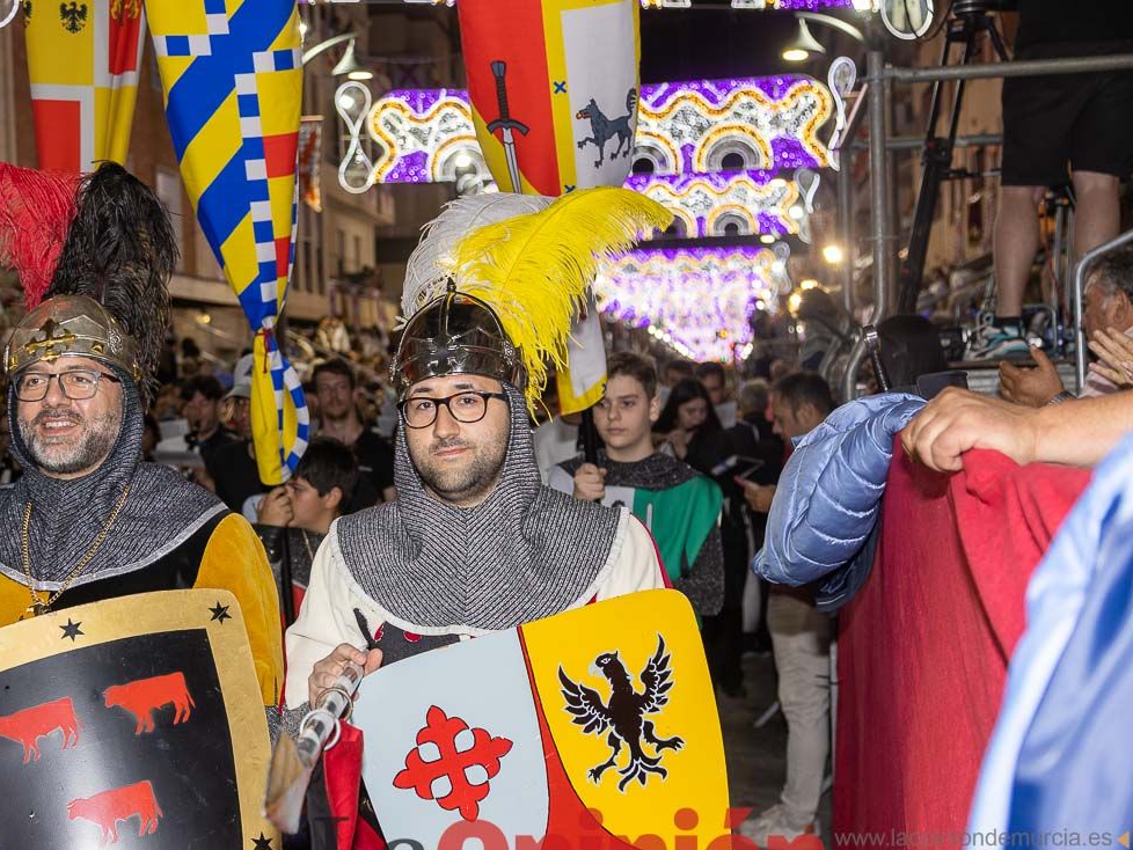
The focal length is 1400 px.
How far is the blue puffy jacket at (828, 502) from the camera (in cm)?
231.2
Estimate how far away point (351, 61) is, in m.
8.61
